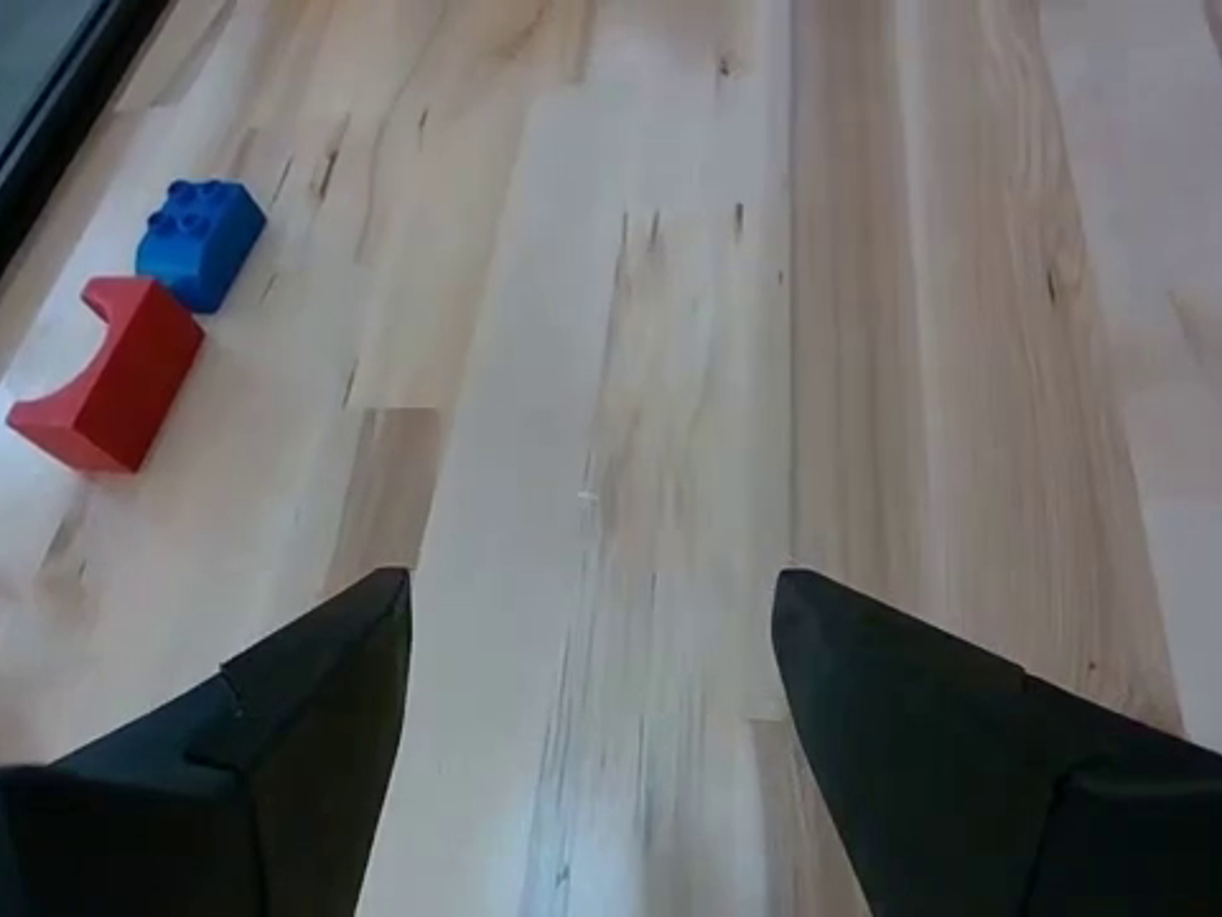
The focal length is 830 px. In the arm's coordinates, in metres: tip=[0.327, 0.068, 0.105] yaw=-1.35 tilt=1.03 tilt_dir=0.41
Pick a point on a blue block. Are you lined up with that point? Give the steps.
Blue block: at (199, 235)
Where the gripper would land, going straight down: (698, 800)
Gap right in the picture ≈ -0.150 m
Gap up in the picture ≈ 0.196 m
Picture right, in the arm's axes = (cos(yaw), sin(yaw)) = (cos(-1.35), sin(-1.35)) = (0.219, -0.976)
Picture up, in the arm's axes = (-sin(yaw), cos(yaw)) = (0.976, 0.219)
Move = gap right · picture right + gap up · picture up = -0.150 · (0.219, -0.976) + 0.196 · (0.976, 0.219) = (0.158, 0.189) m
Target = tip + move = (0.327, 0.068) + (0.158, 0.189) = (0.485, 0.257) m
Distance to move = √(0.158² + 0.189²) = 0.246 m
Lined up (within 0.02 m)? 0.246 ≥ 0.02, so no
